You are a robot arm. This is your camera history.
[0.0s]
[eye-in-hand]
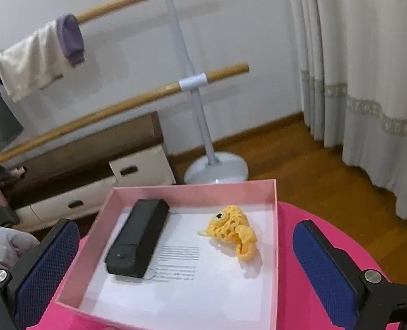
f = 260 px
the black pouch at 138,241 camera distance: 1.2 ft
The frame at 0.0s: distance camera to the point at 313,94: 4.6 ft
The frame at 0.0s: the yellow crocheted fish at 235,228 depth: 1.1 ft
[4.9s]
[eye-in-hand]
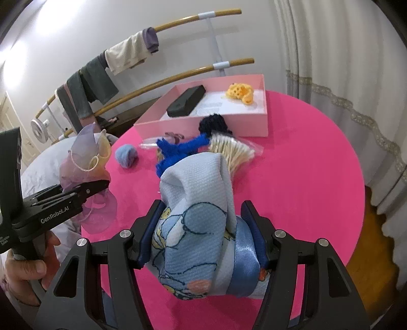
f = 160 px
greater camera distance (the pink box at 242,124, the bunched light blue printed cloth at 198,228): the pink box
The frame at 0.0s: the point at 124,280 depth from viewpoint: 1.1 ft
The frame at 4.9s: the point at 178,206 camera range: 0.3 ft
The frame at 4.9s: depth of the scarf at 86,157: 0.5 ft
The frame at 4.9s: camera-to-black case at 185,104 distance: 1.2 ft
